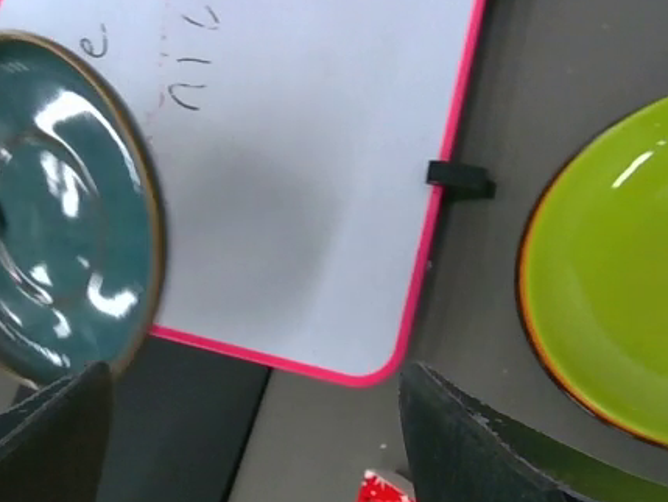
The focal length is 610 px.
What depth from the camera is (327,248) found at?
13.28 inches

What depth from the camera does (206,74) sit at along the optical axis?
362 mm

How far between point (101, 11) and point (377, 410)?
11.59 inches

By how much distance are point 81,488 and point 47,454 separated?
0.074 ft

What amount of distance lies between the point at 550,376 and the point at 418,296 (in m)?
0.080

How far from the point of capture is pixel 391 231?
34.0 centimetres

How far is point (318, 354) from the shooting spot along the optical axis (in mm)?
324

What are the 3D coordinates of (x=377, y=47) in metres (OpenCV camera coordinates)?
(0.024, -0.117, 0.366)

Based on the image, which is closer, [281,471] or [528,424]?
[528,424]

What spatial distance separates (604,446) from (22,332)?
0.854ft

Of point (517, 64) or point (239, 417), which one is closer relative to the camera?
point (517, 64)

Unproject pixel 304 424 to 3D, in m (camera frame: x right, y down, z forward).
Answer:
(-0.019, 0.109, 0.378)

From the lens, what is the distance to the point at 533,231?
0.991ft

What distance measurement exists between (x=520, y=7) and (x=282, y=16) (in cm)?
14.2

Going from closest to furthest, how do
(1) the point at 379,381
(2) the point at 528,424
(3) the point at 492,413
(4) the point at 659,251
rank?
(3) the point at 492,413 → (4) the point at 659,251 → (2) the point at 528,424 → (1) the point at 379,381

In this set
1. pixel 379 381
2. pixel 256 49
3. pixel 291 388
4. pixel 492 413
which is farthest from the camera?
pixel 291 388

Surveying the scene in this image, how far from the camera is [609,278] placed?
286 millimetres

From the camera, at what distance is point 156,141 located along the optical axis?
0.352 metres

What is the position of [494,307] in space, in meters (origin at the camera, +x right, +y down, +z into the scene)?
(0.084, 0.030, 0.331)

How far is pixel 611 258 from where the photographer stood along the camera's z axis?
0.948 feet

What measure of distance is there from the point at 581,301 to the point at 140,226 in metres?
0.198

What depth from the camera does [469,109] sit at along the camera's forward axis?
1.257 feet

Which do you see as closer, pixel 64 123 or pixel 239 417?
pixel 64 123
